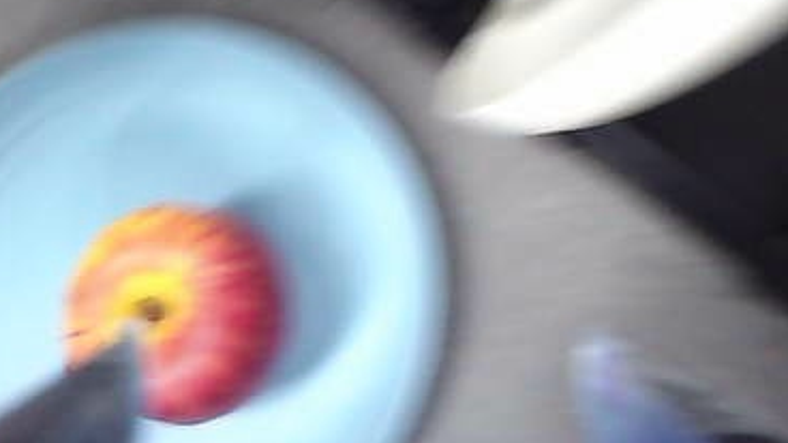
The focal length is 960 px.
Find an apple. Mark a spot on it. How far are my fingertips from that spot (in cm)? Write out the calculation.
Where the fingertips would meet: pixel (369, 356), depth ~ 13.4 cm
Apple: pixel (185, 270), depth ~ 28.7 cm
Forward = object depth - fingertip depth = 28.7 - 13.4 = 15.3 cm
Right of the fingertips ~ -5.5 cm
Down from the fingertips ~ 0.4 cm
Distance = sqrt(forward**2 + right**2 + down**2) = sqrt(15.3**2 + (-5.5)**2 + 0.4**2) = 16.3 cm
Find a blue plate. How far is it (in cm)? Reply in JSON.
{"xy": [193, 110], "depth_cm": 37.1}
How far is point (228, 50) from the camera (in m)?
0.369
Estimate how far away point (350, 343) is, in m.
0.349
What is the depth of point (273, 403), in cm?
34.7
